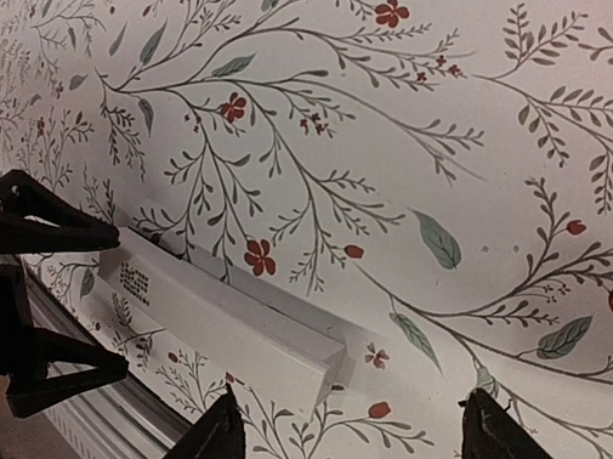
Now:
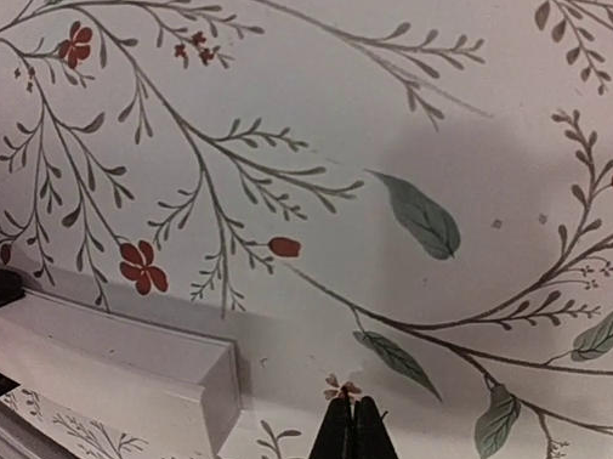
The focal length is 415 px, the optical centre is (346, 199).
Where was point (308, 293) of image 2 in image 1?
[364, 283]
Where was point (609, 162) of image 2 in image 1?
[565, 213]
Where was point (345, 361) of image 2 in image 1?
[381, 333]
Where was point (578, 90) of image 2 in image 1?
[544, 164]
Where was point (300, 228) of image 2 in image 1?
[364, 240]
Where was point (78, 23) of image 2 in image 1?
[236, 94]
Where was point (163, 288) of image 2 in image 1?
[271, 272]
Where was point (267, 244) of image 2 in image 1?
[343, 249]
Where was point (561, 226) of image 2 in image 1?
[528, 255]
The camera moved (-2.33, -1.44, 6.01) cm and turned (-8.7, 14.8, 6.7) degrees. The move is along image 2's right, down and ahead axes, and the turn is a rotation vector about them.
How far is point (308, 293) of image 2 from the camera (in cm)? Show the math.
In image 1: (364, 283)
Lens distortion: small
Without the rotation = (364, 283) rotated by (8.7, -14.8, -6.7) degrees = (262, 223)
Shift in y = 223 − 293 = -70 px
Pixels from centre = 223 − 199 = 24 px
Depth = (focal length × move down − pixels from centre × move ahead) / shift = (415 × (-1.44) − 24 × 6.01) / (-70) = (-597.6 − 144.24) / (-70) = -741.84 / (-70) = 10.6 cm
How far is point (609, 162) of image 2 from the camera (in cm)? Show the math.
In image 1: (565, 213)
Lens distortion: too large to triangulate
Depth by eye ≈ 8.6 cm
